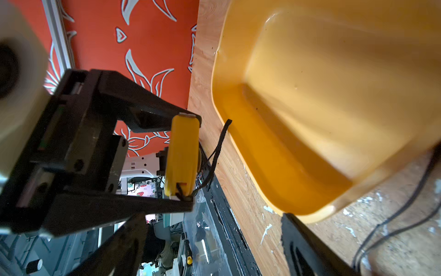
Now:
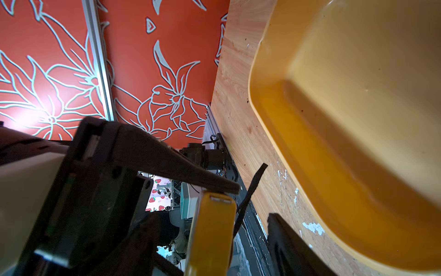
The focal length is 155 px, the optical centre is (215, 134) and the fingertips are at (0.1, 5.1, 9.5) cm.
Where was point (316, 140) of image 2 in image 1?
[267, 132]
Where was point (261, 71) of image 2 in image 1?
[221, 76]
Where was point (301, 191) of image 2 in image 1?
[253, 179]
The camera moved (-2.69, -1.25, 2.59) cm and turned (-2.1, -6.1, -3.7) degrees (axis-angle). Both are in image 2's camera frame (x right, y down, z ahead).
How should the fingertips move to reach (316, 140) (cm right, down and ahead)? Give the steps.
Match in image 1: (267, 132)
Lens distortion: small
Corrected for the turn = (267, 132) rotated by (2.1, 6.1, 3.7) degrees = (286, 130)
Disparity in x = 286 - 316 = -30 px
Pixels from centre = 286 - 215 = 71 px
Depth = (focal length * move right - pixels from centre * move ahead) / disparity = (155 * (-2.69) - 71 * 2.59) / (-30) = (-416.95 - 183.89) / (-30) = -600.84 / (-30) = 20.0 cm
Right of the camera = (x - centre x) * depth / focal length = (316 - 215) * 20.0 / 155 = 13.0 cm
Down from the camera = (y - centre y) * depth / focal length = (140 - 134) * 20.0 / 155 = 0.8 cm
Offset = (right, down, depth) - fingertips = (13.0, 0.8, 20.0) - (0.1, 5.1, 9.5) = (12.9, -4.3, 10.5) cm
Between the fingers? no
